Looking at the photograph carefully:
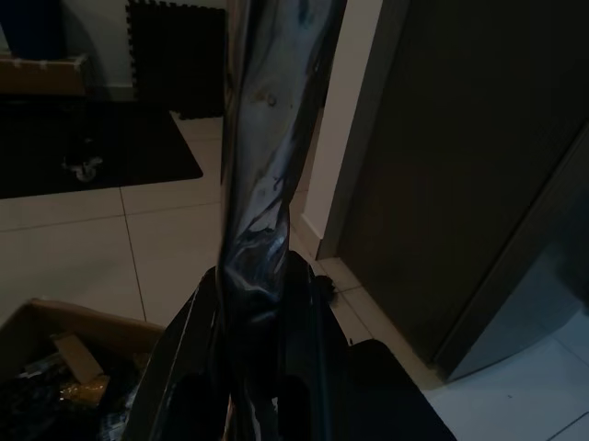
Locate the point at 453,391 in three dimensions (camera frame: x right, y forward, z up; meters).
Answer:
(0.352, 0.831, -0.397)

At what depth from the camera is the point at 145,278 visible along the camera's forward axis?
3.188ft

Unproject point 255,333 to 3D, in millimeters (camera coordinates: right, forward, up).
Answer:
(-8, 73, -23)

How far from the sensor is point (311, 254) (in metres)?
1.171

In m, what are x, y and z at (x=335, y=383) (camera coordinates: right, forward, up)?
(0.006, 0.061, -0.028)

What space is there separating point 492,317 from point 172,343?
78.6 cm

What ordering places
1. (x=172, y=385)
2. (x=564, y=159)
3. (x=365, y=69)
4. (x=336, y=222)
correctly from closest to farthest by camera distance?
(x=172, y=385), (x=564, y=159), (x=365, y=69), (x=336, y=222)

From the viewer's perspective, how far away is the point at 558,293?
81.6 centimetres

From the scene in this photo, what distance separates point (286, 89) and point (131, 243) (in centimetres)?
113.4

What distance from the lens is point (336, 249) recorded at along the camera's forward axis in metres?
1.139

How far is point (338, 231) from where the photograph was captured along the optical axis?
110.4 cm

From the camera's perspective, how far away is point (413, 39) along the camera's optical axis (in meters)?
0.772

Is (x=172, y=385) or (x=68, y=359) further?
(x=68, y=359)

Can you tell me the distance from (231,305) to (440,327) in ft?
2.797

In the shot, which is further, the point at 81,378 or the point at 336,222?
the point at 336,222

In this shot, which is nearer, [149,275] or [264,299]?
[264,299]

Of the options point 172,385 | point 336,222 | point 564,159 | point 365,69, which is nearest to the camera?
point 172,385

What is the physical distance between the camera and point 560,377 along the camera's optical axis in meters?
0.901

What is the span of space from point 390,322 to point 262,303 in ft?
3.193

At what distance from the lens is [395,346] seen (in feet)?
2.993

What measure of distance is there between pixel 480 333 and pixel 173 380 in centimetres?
81.3

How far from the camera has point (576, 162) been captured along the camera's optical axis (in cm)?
55.0

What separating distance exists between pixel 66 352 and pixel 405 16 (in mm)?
915
